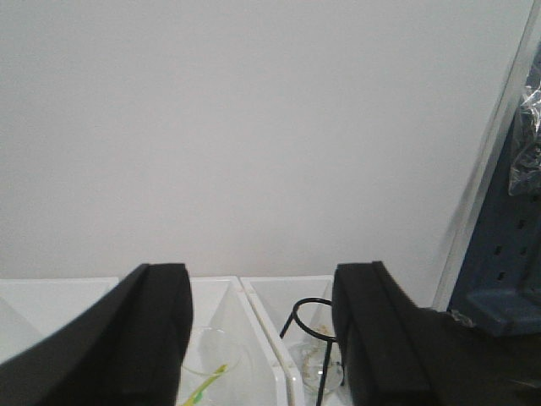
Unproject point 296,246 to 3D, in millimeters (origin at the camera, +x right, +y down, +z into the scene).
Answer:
(57, 101, 696)

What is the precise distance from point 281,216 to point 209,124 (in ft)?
0.630

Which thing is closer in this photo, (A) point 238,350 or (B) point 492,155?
(A) point 238,350

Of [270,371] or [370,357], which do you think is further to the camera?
[270,371]

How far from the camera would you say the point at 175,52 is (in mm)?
533

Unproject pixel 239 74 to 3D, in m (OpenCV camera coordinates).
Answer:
(-0.031, -0.153, 0.568)

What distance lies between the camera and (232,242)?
2.147ft

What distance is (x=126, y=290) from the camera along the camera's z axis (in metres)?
0.102

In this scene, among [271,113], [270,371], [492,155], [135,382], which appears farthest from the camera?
[492,155]

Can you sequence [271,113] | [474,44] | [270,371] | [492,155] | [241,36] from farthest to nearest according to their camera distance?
[492,155], [474,44], [271,113], [241,36], [270,371]

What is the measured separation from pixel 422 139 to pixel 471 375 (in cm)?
67.8

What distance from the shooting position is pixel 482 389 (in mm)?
70

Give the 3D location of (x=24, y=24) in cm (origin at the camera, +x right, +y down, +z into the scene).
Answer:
(-26.9, -18.4, 47.2)

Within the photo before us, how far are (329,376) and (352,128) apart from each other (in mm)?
358

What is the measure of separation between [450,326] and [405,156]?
1.147 ft

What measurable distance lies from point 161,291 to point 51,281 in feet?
1.622

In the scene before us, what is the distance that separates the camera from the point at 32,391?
0.204ft

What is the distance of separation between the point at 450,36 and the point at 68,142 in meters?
0.577

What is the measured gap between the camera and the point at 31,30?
0.477 metres

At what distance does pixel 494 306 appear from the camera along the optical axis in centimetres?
79.1

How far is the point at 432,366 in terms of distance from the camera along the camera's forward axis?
0.254 feet

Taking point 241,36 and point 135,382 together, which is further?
point 241,36

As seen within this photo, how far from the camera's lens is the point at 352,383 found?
9.2cm
